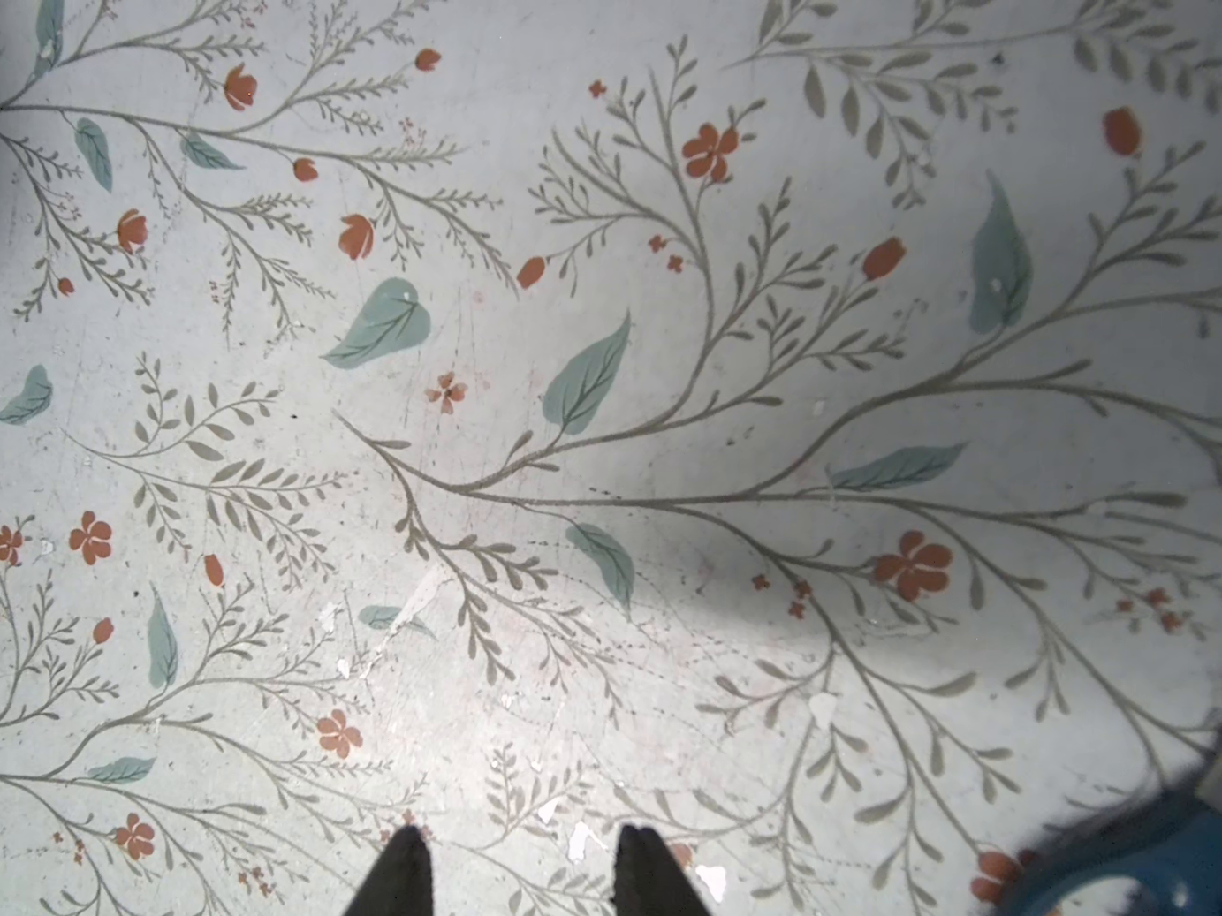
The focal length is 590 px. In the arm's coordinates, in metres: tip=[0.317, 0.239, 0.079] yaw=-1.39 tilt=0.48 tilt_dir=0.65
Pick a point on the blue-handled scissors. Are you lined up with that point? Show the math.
Blue-handled scissors: at (1219, 863)
Where the gripper would land: (593, 706)
Error right in the picture ≈ 0.135 m
Error up in the picture ≈ -0.018 m
Picture right, in the arm's axes = (cos(yaw), sin(yaw)) = (cos(-1.39), sin(-1.39)) = (0.180, -0.984)
Picture up, in the arm's axes = (-sin(yaw), cos(yaw)) = (0.984, 0.180)
Move = error right × picture right + error up × picture up = 0.135 × (0.180, -0.984) + (-0.018) × (0.984, 0.180) = (0.007, -0.136) m
New position = tip + move = (0.317, 0.239) + (0.007, -0.136) = (0.324, 0.103) m
Distance to move = √(0.007² + (-0.136)²) = 0.136 m
Lined up (within 0.02 m)? 0.136 ≥ 0.02, so no
